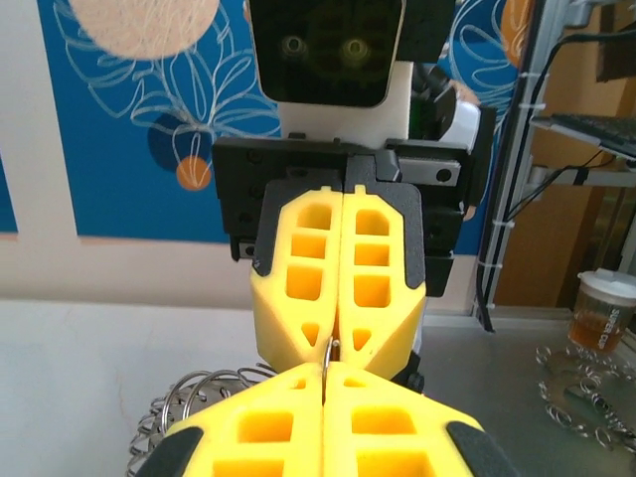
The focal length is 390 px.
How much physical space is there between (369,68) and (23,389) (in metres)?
0.659

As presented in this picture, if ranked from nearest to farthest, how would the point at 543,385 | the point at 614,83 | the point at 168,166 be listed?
the point at 543,385 → the point at 168,166 → the point at 614,83

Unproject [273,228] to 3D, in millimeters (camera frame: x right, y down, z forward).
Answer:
(-14, -3, 121)

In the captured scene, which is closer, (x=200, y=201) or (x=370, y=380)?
(x=370, y=380)

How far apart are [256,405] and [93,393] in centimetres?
59.0

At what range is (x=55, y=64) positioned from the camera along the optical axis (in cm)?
63.5

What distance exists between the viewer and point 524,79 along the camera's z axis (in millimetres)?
628

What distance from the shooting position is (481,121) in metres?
0.449

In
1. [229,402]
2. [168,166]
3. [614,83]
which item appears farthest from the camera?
[614,83]

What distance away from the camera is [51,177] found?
2.298 feet

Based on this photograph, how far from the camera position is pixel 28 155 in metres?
0.687

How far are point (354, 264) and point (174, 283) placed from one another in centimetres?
72.7

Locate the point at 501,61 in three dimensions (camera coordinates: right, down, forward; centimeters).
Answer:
(30.1, -29.1, 63.7)

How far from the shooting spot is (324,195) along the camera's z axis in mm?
129

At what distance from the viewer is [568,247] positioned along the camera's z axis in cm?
98.1

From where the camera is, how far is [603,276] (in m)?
0.679

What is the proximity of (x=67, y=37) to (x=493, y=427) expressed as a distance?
2.823ft

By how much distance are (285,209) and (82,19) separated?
694 millimetres

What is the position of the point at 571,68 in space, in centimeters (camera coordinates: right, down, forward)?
(51.5, -34.5, 78.6)

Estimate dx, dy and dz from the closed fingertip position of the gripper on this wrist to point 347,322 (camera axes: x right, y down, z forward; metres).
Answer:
(0.006, -0.012, 0.010)

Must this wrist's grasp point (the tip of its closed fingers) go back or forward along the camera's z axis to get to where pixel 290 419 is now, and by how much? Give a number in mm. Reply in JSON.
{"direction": "back", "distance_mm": 22}

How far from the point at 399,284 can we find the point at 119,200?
72.3 cm

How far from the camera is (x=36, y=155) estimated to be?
687 millimetres

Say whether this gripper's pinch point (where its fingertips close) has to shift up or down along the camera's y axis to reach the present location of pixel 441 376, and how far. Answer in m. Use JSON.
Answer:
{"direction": "down", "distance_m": 0.184}

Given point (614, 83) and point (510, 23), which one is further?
point (614, 83)

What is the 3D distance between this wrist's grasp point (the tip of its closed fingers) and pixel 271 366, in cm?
2.7

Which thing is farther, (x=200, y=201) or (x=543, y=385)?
(x=200, y=201)
